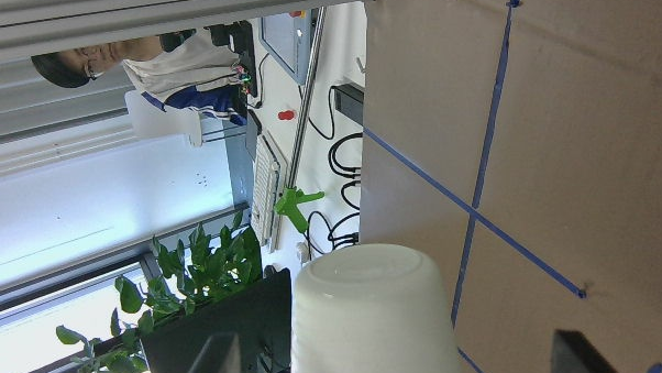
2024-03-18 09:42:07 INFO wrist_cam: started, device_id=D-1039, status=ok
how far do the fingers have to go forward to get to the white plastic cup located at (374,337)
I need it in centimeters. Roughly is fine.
1

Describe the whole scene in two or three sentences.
A sideways view shows a smooth white object in front of a brown work surface marked with crossing strips of blue tape. Beside the surface are black cables, a light keyboard and a bright green tool, with a leafy plant nearby. A person with dark hair and glasses appears in the background near bright windows.

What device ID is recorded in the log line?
D-1039

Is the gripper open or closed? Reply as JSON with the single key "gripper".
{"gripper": "open"}

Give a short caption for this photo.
White rounded object beside a taped brown work surface

